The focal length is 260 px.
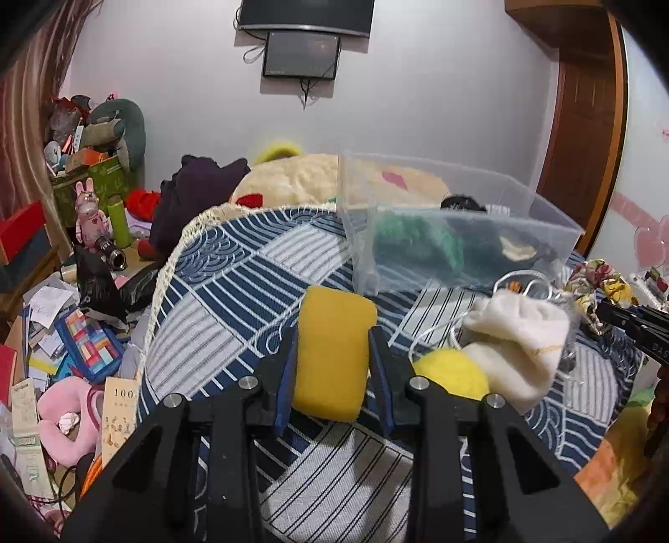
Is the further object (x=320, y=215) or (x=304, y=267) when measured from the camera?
(x=320, y=215)

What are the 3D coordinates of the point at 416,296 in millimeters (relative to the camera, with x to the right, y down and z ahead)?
(65, 21, 200)

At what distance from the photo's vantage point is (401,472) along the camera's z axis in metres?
0.098

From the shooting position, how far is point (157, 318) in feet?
0.597

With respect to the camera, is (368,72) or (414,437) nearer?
(414,437)

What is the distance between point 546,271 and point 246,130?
5.081 ft

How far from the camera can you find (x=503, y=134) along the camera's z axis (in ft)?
4.918

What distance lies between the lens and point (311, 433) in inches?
4.57

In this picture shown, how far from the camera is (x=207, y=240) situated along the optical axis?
0.249 m

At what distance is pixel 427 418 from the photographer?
0.061 meters

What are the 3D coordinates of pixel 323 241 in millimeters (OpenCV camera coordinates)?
(-13, -29, 258)

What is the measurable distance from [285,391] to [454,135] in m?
1.918

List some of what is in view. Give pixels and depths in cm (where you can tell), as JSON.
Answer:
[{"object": "large cream plush", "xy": [292, 179], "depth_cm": 67.1}, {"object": "yellow ball", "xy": [452, 371], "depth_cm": 10.8}, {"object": "blue patterned bedspread", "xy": [234, 292], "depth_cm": 19.5}, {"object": "wooden door", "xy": [586, 146]}, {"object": "white sock", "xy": [519, 338], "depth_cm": 10.8}, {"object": "clear plastic bin", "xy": [452, 225]}]

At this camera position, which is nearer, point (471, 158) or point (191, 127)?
point (191, 127)

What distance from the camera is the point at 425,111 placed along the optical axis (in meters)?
1.368

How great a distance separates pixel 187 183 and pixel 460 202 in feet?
2.132

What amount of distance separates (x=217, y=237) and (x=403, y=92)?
1.581 metres

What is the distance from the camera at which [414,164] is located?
0.948 ft
